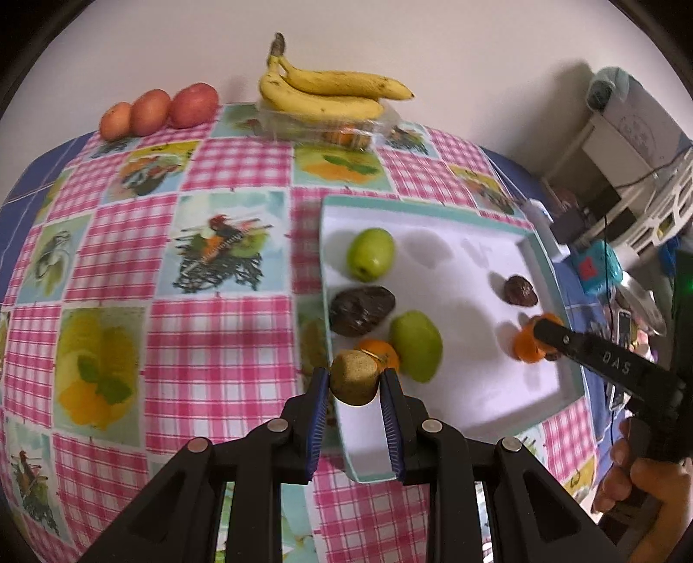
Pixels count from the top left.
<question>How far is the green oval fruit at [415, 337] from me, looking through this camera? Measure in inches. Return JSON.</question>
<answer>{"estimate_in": 7}</answer>
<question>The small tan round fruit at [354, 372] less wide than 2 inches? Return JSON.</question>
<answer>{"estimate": true}</answer>
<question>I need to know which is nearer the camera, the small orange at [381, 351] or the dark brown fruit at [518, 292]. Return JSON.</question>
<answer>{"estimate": "small orange"}</answer>
